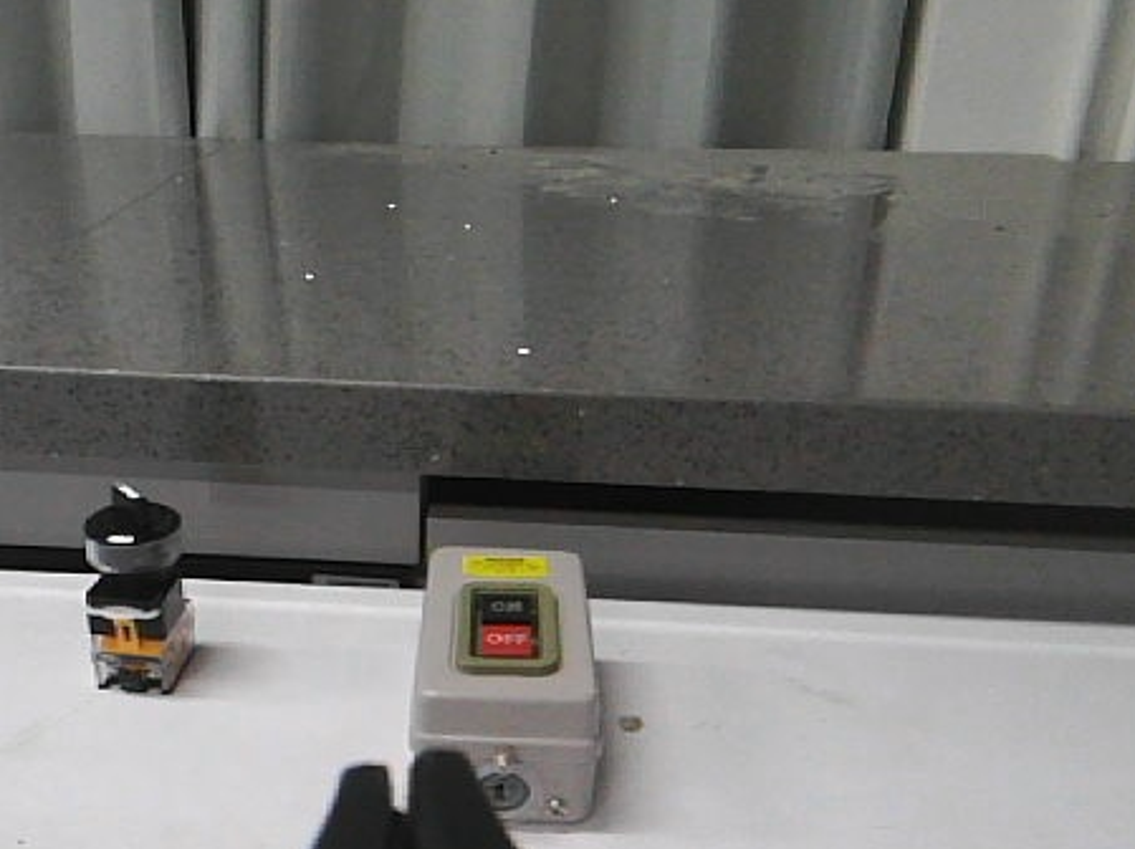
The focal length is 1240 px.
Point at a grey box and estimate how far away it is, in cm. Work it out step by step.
Position in the image: (504, 713)
Endpoints: (413, 686), (597, 686)
Span in pixels = 597 - 413 = 184 px
True span ≈ 5.6 cm
Distance = focal length · true span / span in pixels = 1240 · 5.6 / 184 = 37.7 cm
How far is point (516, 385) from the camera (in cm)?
49.4
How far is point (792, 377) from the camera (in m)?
0.504
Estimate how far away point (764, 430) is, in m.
0.481
